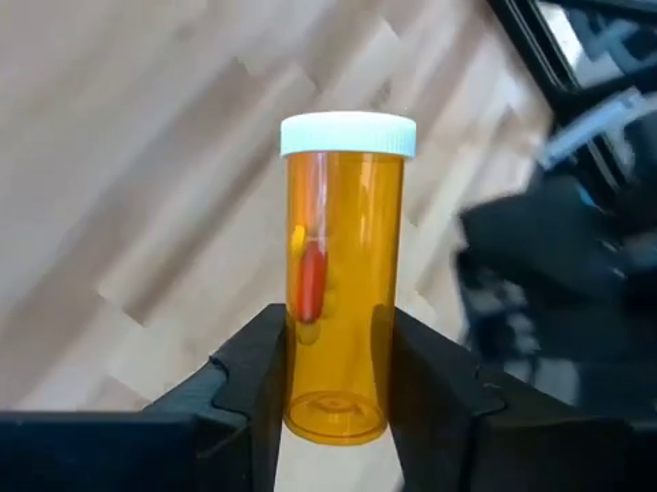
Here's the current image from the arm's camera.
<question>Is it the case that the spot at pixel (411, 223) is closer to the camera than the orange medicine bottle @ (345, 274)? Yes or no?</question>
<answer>no</answer>
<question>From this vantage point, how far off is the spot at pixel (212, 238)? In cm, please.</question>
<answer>It's about 36 cm away.</answer>
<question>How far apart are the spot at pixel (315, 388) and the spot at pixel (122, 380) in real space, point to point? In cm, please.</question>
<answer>Straight line: 27 cm.</answer>
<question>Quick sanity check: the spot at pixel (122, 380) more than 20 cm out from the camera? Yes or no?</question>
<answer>yes</answer>
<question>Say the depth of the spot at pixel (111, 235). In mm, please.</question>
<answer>311 mm, roughly.</answer>
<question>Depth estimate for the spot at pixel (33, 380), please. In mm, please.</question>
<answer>I'd say 273 mm.</answer>
